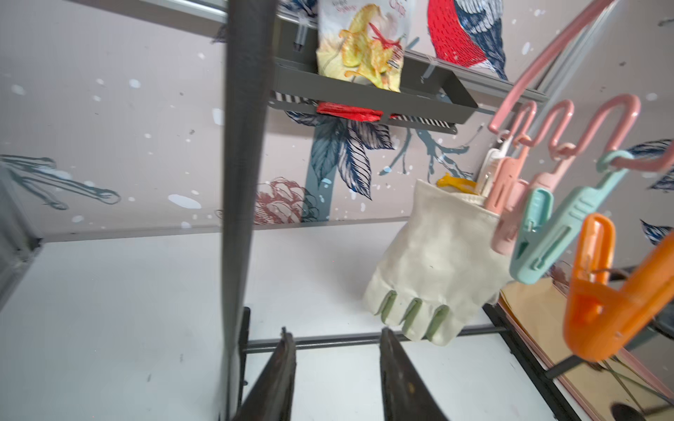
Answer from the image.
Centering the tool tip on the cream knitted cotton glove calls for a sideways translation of 0.121 m to the right.
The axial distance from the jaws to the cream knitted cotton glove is 0.148 m.
